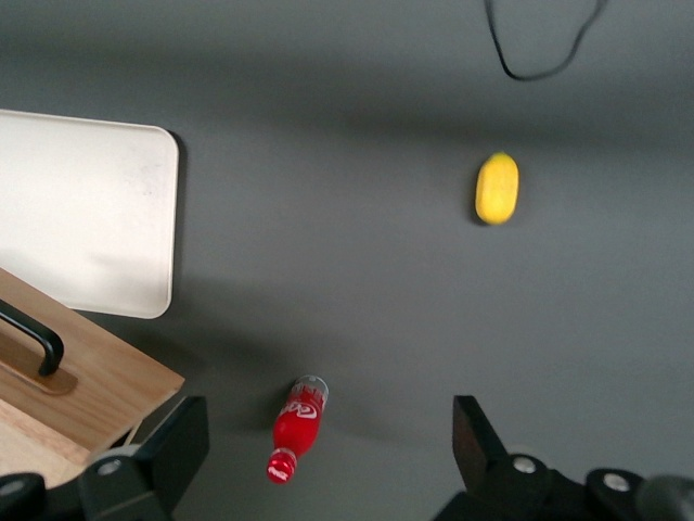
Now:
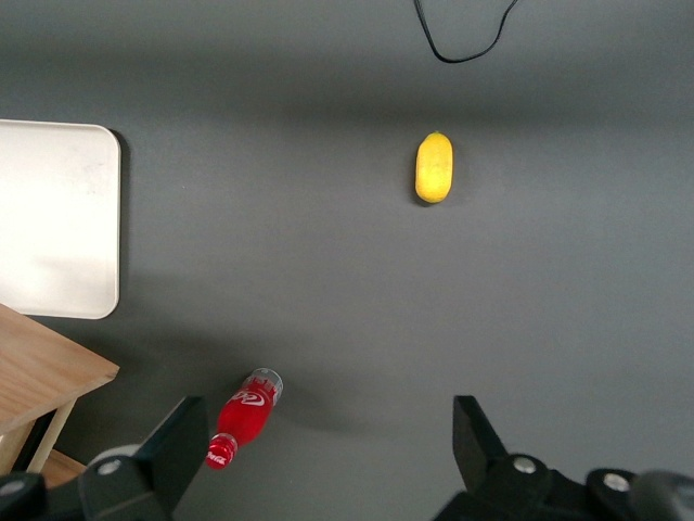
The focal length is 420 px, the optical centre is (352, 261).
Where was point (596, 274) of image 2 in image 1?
[650, 302]
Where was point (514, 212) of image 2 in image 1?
[572, 236]
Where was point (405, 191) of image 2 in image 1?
[465, 210]
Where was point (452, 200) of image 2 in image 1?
[513, 221]
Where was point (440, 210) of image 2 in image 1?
[500, 230]
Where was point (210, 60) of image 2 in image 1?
[273, 64]
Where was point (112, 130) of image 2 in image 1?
[170, 132]
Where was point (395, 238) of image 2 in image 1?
[450, 255]
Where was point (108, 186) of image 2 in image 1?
[165, 188]
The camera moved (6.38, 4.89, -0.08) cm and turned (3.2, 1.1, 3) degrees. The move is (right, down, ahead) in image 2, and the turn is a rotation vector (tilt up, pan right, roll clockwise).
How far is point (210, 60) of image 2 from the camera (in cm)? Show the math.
In image 1: (273, 64)
Lens distortion: small
Without the rotation = (273, 64) rotated by (-3.2, -1.1, -3) degrees = (257, 96)
Shift in x = 257 - 210 = 47 px
Pixels from centre = 257 - 352 = -95 px
Depth = (focal length · move right - pixels from centre · move ahead) / shift = (420 · 6.38 - (-95) · (-0.08)) / 47 = (2679.6 - 7.6) / 47 = 2672 / 47 = 56.9 cm
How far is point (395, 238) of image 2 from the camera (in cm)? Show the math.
In image 1: (450, 255)
Lens distortion: small
Without the rotation = (450, 255) rotated by (-3.2, -1.1, -3) degrees = (442, 274)
Shift in x = 442 - 395 = 47 px
Pixels from centre = 442 - 352 = 90 px
Depth = (focal length · move right - pixels from centre · move ahead) / shift = (420 · 6.38 - 90 · (-0.08)) / 47 = (2679.6 - (-7.2)) / 47 = 2686.8 / 47 = 57.2 cm
